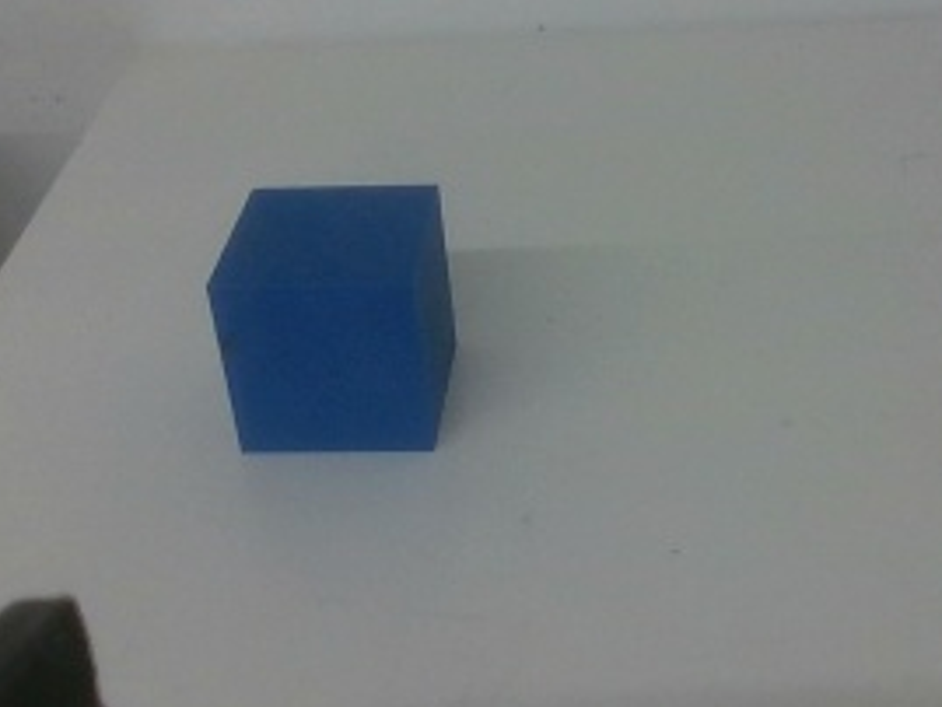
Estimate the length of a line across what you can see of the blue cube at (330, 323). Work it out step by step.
Physical size ≈ 6.5 cm
Endpoints: (330, 190), (330, 449)
Size in pixels = 449 − 190 = 259 px
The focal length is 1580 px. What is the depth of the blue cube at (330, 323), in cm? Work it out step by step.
Distance from the camera = focal length × physical size ÷ size in pixels = 1580 × 6.5 ÷ 259 = 39.7 cm
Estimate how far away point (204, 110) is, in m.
0.60
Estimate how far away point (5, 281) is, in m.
0.49
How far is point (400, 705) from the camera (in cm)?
32.2
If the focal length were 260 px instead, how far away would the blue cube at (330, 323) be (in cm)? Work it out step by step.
Distance from the camera = focal length × physical size ÷ size in pixels = 260 × 6.5 ÷ 259 = 6.5 cm
